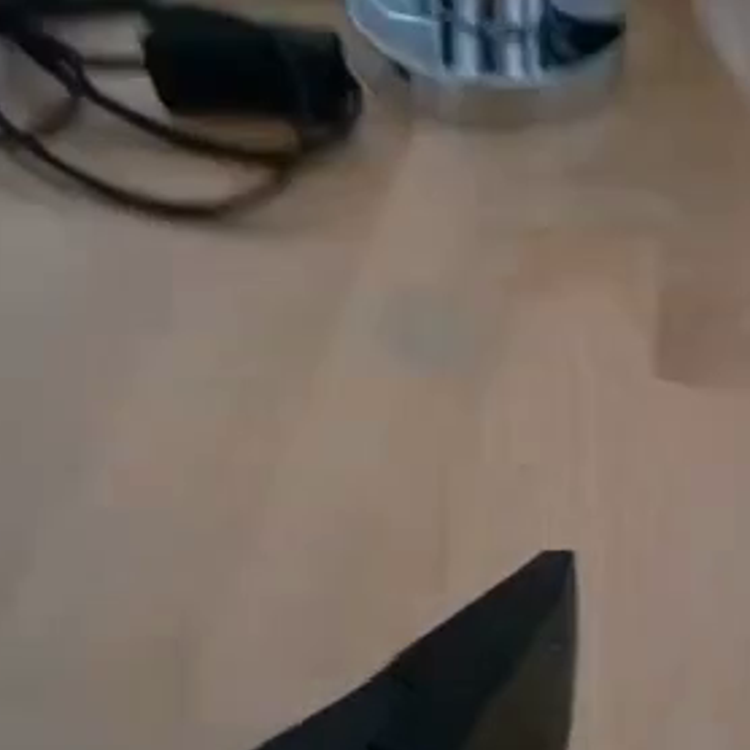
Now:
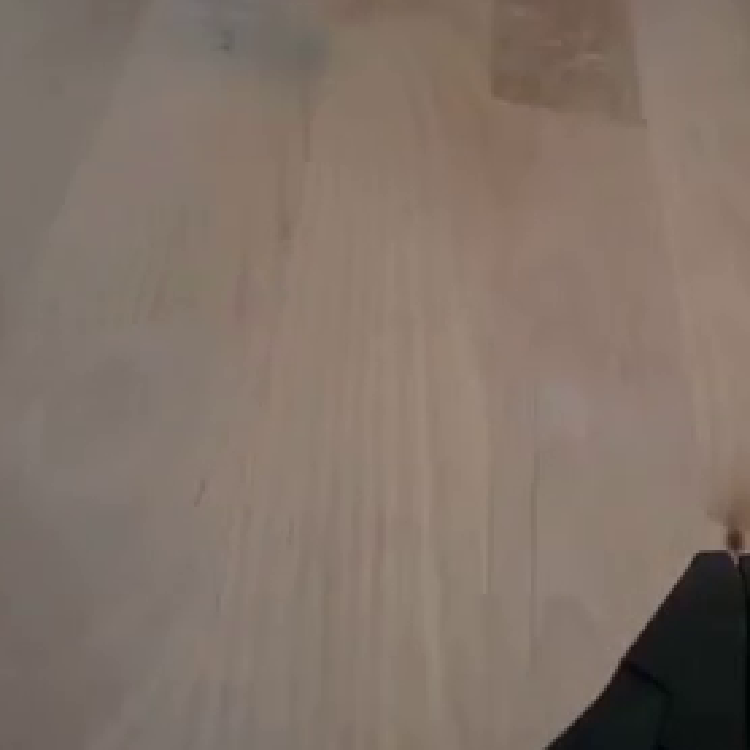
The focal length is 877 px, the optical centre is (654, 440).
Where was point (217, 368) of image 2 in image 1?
hidden
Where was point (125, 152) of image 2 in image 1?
[312, 480]
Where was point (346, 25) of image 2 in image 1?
[519, 310]
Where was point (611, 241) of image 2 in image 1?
out of view
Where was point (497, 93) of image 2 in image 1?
[658, 375]
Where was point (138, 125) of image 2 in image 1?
[326, 448]
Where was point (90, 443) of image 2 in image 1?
out of view
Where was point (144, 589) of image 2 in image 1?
out of view
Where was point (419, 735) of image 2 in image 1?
out of view
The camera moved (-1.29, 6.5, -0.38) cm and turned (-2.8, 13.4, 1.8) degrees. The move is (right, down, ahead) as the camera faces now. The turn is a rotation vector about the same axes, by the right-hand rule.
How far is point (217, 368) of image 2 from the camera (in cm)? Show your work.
Same point in image 1: hidden, so can't triangulate
Depth ≈ 16.2 cm
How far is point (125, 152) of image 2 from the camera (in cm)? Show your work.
Same point in image 1: (312, 480)
Lens distortion: small
With the camera's turn undone = (312, 480) rotated by (2.8, -13.4, -1.8) degrees = (48, 455)
Parallax in y = 455 − 152 = 303 px
Pixels from centre = 455 − 440 = 15 px
Depth = (focal length × move down − pixels from centre × move ahead) ÷ parallax = (877 × 6.5 − 15 × (-0.38)) ÷ 303 = (5700.5 − (-5.7)) ÷ 303 = 5706.2 ÷ 303 = 18.8 cm
